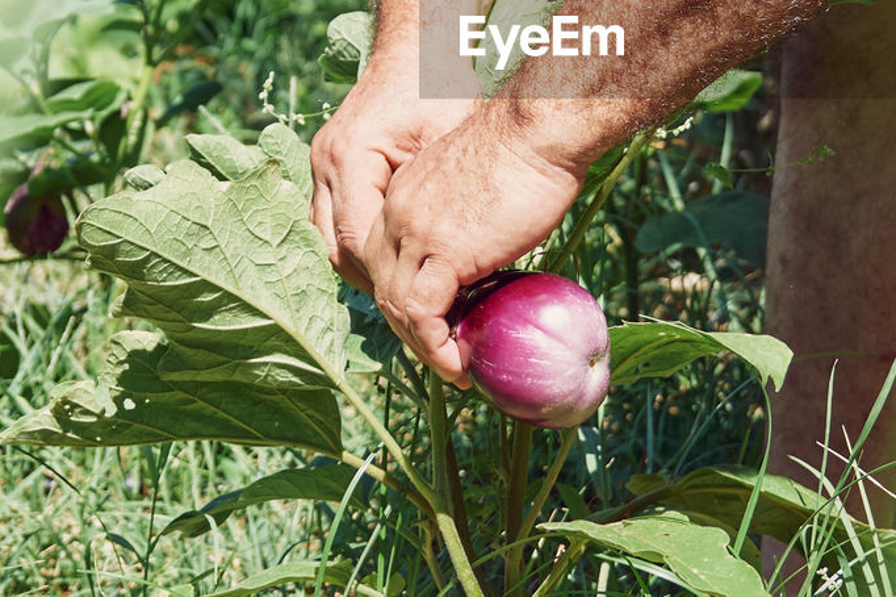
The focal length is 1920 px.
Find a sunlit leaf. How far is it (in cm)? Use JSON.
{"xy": [210, 320], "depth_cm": 94.5}
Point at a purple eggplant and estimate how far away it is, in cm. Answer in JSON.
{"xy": [534, 346], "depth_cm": 93.0}
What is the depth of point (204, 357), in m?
0.97
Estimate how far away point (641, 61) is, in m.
0.93
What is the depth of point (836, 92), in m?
1.32
